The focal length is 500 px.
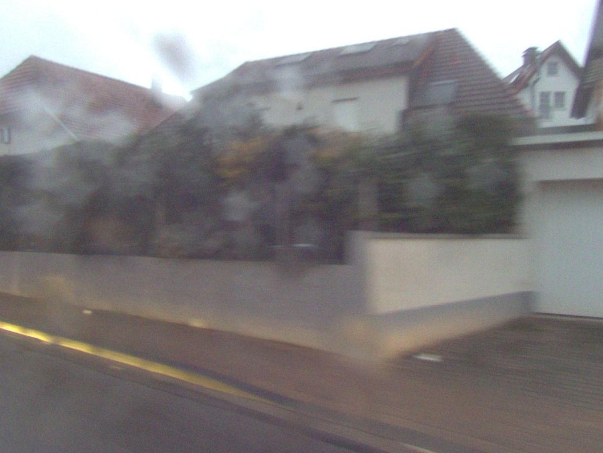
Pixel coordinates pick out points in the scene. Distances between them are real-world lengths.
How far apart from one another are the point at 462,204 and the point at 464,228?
1.02 feet

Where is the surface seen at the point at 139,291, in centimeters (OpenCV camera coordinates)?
(-264, 103, 804)

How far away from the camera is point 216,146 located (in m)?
9.27

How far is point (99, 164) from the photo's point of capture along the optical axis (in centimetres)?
876

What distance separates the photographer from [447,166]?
20.4ft

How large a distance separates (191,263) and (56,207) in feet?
13.5

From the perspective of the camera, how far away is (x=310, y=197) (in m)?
6.48

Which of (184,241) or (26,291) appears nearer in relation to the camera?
(184,241)

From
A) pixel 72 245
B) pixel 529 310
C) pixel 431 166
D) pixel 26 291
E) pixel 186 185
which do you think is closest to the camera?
pixel 431 166

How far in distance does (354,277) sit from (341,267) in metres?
0.22

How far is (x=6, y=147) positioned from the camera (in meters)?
24.2

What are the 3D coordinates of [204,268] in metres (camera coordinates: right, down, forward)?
(-1.41, 0.59, 7.16)

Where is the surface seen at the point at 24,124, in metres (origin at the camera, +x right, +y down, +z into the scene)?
(-13.29, -4.73, 23.29)

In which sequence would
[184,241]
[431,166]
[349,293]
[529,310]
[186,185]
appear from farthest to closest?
[186,185]
[529,310]
[184,241]
[431,166]
[349,293]

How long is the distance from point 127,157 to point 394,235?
15.6 ft

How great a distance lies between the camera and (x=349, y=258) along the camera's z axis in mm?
6144

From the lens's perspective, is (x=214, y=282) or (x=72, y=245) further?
(x=72, y=245)

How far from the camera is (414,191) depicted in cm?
597

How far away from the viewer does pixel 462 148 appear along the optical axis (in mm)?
6497

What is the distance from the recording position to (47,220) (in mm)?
9932

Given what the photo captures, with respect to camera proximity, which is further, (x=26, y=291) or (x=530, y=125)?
(x=26, y=291)

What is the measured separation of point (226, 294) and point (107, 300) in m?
3.05

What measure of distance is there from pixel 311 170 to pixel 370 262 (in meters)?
1.50
